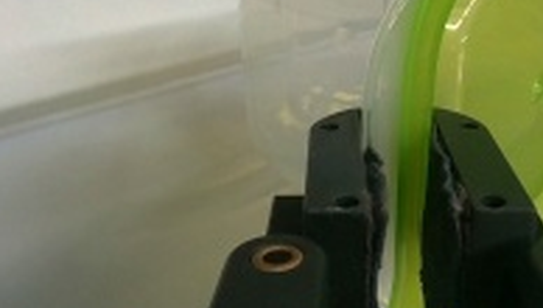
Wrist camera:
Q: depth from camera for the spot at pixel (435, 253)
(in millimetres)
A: 88 mm or so.
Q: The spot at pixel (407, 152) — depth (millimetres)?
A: Roughly 97 mm from the viewpoint.
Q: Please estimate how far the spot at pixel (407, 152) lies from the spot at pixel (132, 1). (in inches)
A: Around 5.6 in, point to point.
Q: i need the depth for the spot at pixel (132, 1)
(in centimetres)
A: Roughly 21.0 cm from the viewpoint.
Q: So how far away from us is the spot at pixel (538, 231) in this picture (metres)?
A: It's roughly 0.074 m from the lens.
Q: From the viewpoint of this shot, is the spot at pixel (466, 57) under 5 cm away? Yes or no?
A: No
